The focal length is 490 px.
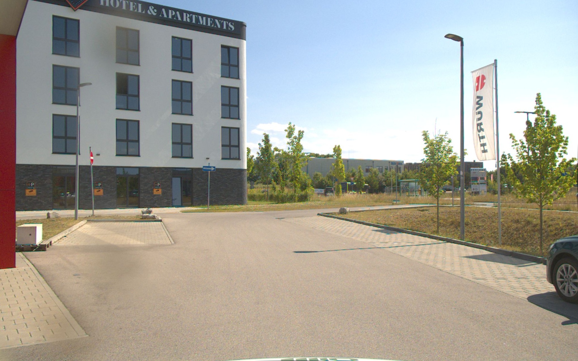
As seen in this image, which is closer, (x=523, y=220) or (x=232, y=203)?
(x=523, y=220)

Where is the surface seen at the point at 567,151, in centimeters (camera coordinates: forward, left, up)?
(1633, -919, 84)

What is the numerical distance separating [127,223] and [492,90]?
1636 cm

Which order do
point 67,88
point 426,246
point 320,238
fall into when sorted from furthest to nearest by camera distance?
point 67,88
point 320,238
point 426,246

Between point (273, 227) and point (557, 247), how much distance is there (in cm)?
1294

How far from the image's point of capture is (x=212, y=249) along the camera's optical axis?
12.0 meters

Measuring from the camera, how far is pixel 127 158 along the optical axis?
1380 inches

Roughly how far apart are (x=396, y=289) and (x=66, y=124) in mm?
31214

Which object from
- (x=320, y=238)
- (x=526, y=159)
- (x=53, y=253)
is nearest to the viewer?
(x=53, y=253)

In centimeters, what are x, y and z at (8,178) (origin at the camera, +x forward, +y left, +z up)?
(866, 508, -1)

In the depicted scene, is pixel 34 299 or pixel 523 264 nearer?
pixel 34 299

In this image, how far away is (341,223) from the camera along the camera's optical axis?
71.2 ft

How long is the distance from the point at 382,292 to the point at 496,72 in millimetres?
16257

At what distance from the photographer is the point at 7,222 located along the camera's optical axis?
8.65 metres

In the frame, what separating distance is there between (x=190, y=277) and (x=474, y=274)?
512cm

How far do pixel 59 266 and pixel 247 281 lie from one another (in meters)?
3.80

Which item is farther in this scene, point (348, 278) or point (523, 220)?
point (523, 220)

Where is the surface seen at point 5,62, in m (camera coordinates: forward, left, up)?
(8.69, 5.15, 1.97)

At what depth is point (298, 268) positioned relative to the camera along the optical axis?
9248 mm

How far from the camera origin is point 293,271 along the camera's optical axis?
29.3ft

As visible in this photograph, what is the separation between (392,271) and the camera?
9.02 metres

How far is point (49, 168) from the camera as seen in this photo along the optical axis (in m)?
32.0

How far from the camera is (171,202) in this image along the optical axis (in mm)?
36775
